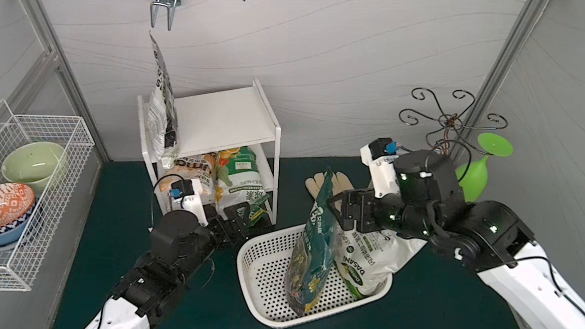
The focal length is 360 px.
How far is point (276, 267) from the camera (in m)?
0.974
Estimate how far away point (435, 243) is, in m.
0.458
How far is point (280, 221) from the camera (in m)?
1.056
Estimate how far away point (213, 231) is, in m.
0.660
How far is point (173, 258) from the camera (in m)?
0.540
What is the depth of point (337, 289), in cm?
93.2
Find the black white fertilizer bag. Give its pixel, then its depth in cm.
(163, 134), 69.0 cm
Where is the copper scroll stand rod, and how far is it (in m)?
(427, 110), 0.905 m
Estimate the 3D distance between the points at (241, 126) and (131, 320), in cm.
47.4
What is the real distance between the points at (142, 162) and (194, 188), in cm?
16.1
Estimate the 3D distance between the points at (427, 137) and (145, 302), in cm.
67.4
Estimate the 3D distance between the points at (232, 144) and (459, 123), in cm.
54.8
